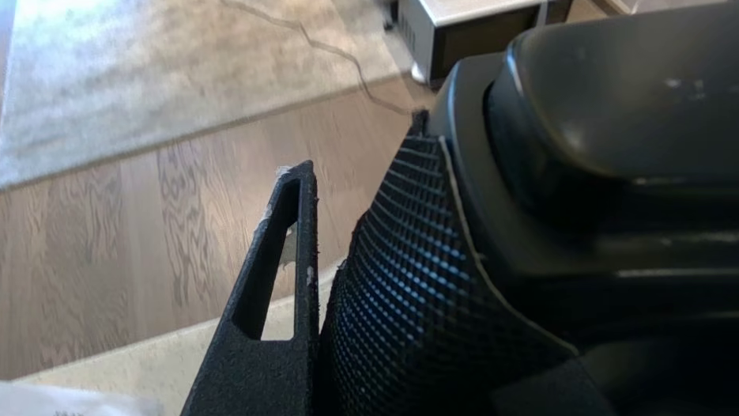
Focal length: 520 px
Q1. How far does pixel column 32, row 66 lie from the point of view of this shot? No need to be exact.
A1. The depth is 196 centimetres.

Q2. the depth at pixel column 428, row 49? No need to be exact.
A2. About 162 centimetres.

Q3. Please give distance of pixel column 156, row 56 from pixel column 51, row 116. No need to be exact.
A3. I'd say 46 centimetres.

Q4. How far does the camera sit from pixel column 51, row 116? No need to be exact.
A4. Pixel column 51, row 116 sits about 181 centimetres away.

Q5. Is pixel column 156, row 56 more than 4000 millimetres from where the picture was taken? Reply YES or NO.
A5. NO

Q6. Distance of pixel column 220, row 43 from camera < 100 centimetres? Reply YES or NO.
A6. NO

